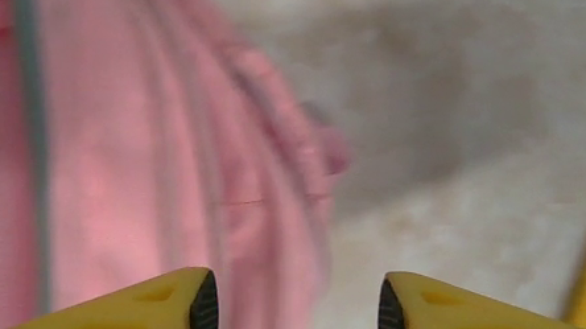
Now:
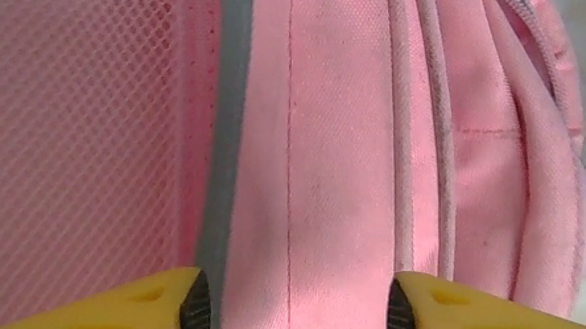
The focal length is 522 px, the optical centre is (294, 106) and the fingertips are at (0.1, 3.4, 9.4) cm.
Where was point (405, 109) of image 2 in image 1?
[178, 195]
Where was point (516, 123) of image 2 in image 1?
[269, 195]
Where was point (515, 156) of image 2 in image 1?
[268, 218]
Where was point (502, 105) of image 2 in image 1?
[258, 183]
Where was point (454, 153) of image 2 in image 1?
[222, 221]
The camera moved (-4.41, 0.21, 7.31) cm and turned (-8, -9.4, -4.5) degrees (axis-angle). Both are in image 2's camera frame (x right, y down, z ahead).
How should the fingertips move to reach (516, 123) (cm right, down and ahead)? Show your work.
In image 1: (269, 195)
Lens distortion: small
With the camera's turn undone = (269, 195) rotated by (8, 9.4, 4.5) degrees = (351, 123)
Disparity in x = 351 − 516 = -165 px
Pixels from centre = 351 − 294 = 57 px
Depth = (focal length × move right − pixels from centre × move ahead) ÷ disparity = (522 × (-4.41) − 57 × 7.31) ÷ (-165) = (-2302.02 − 416.67) ÷ (-165) = -2718.69 ÷ (-165) = 16.5 cm
Right of the camera = (x − centre x) × depth ÷ focal length = (516 − 294) × 16.5 ÷ 522 = 7.0 cm
Down from the camera = (y − centre y) × depth ÷ focal length = (123 − 106) × 16.5 ÷ 522 = 0.5 cm
From the fingertips = (right, down, depth) − fingertips = (7.0, 0.5, 16.5) − (0.1, 3.4, 9.4) = (6.9, -2.9, 7.1) cm
Between the fingers? no
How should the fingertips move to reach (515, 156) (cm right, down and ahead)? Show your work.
In image 1: (268, 218)
Lens distortion: small
With the camera's turn undone = (268, 218) rotated by (8, 9.4, 4.5) degrees = (348, 145)
Disparity in x = 348 − 515 = -167 px
Pixels from centre = 348 − 294 = 54 px
Depth = (focal length × move right − pixels from centre × move ahead) ÷ disparity = (522 × (-4.41) − 54 × 7.31) ÷ (-167) = (-2302.02 − 394.74) ÷ (-167) = -2696.76 ÷ (-167) = 16.1 cm
Right of the camera = (x − centre x) × depth ÷ focal length = (515 − 294) × 16.1 ÷ 522 = 6.8 cm
Down from the camera = (y − centre y) × depth ÷ focal length = (156 − 106) × 16.1 ÷ 522 = 1.5 cm
From the fingertips = (right, down, depth) − fingertips = (6.8, 1.5, 16.1) − (0.1, 3.4, 9.4) = (6.7, -1.9, 6.7) cm
Between the fingers? no
